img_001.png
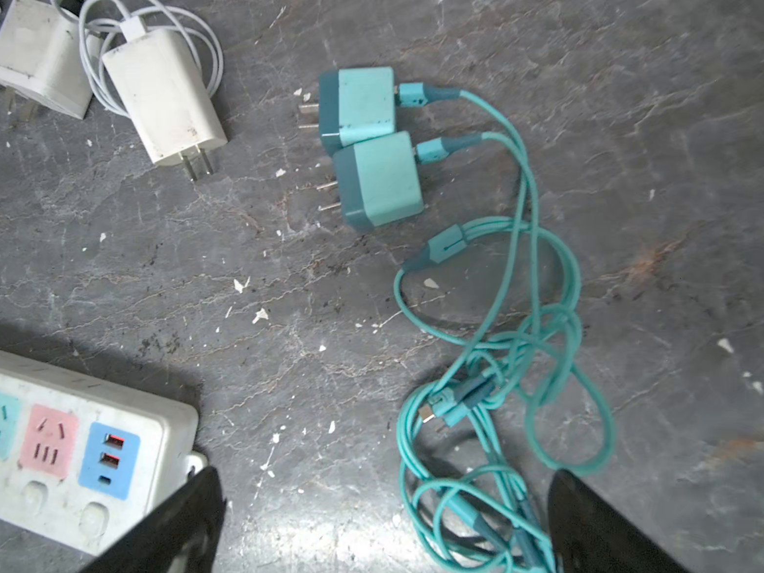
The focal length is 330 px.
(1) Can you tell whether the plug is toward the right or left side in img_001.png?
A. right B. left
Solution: B
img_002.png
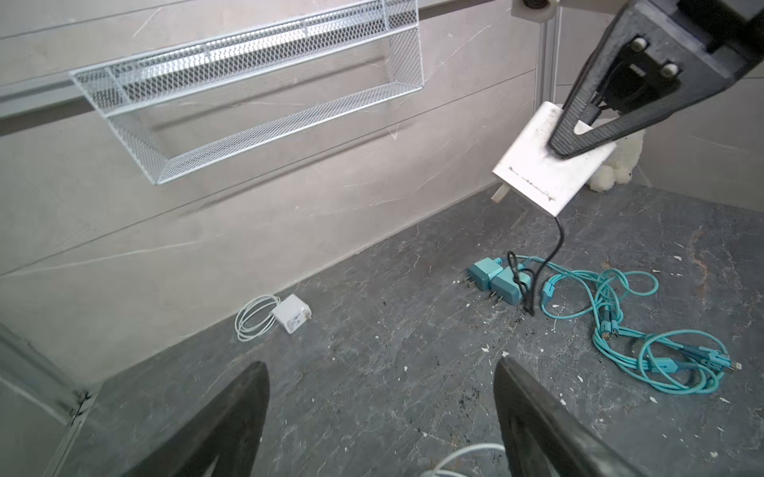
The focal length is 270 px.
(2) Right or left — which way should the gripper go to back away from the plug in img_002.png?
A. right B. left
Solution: B
